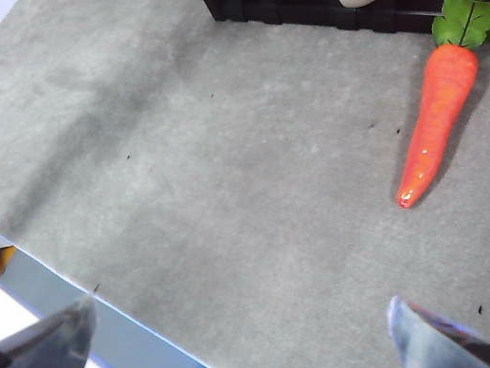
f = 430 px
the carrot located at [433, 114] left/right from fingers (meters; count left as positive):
-0.149
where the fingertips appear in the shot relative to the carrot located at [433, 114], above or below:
below
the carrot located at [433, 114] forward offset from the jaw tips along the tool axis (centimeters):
23.4
